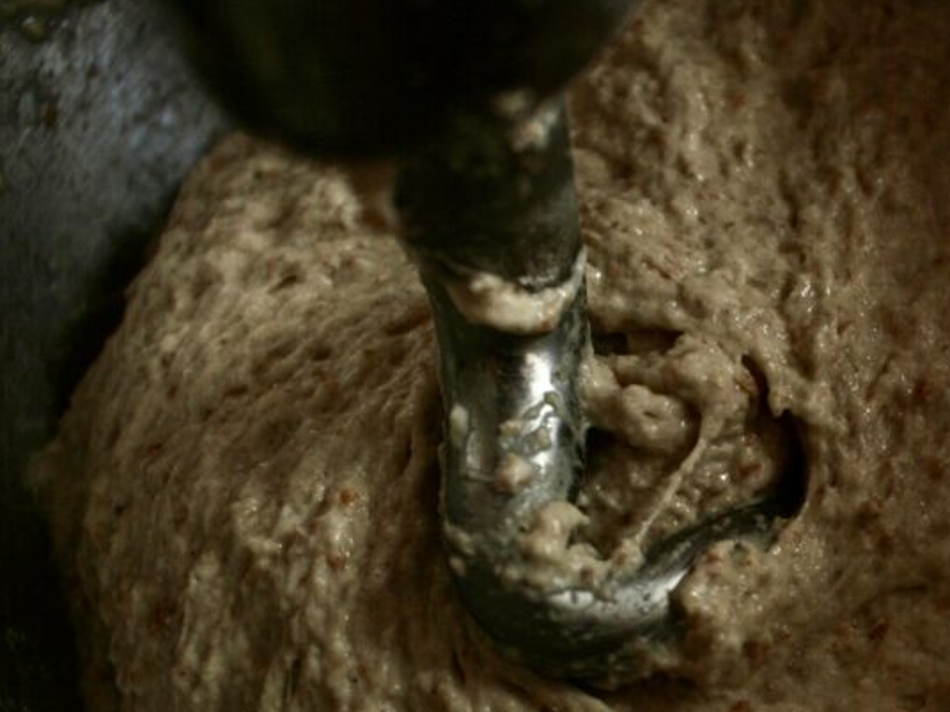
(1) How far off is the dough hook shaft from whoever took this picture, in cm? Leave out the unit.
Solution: 32.0
